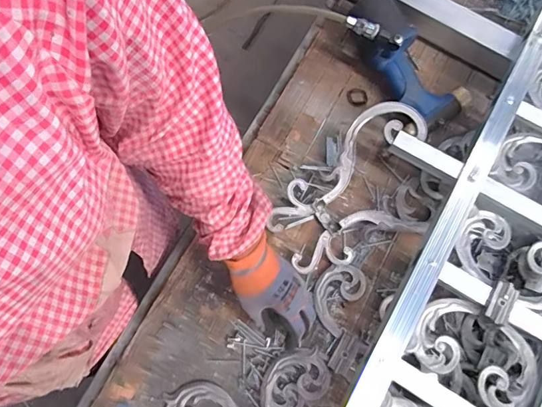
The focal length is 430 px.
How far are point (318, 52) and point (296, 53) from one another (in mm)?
40

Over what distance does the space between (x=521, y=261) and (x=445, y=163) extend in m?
0.183

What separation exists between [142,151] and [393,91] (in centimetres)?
46.3

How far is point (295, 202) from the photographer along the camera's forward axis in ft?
2.129

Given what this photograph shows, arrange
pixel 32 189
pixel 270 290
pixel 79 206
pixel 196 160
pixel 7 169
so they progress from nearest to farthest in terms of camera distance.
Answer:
pixel 7 169 < pixel 32 189 < pixel 79 206 < pixel 196 160 < pixel 270 290

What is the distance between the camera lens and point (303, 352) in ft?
1.998

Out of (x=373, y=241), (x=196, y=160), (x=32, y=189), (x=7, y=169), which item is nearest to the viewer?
(x=7, y=169)

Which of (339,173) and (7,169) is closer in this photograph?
(7,169)

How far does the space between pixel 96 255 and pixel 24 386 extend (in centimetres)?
17.3

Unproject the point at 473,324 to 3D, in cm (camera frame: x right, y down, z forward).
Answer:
(28.4, 17.0, 63.1)

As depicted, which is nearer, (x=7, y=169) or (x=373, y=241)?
(x=7, y=169)

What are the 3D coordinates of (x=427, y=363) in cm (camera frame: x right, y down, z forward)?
(18.7, 19.1, 53.9)

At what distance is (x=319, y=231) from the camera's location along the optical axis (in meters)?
0.668

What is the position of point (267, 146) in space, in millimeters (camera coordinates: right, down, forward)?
(-7, -94, 702)

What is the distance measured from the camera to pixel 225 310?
2.066ft

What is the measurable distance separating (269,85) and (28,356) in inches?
54.97

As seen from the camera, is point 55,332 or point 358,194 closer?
point 55,332

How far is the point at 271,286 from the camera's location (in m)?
0.535

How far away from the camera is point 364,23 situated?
65.3 cm

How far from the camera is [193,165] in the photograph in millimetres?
415

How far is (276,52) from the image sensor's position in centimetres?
159.9

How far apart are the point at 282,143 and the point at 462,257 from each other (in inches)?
12.26

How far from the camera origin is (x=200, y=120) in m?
0.392
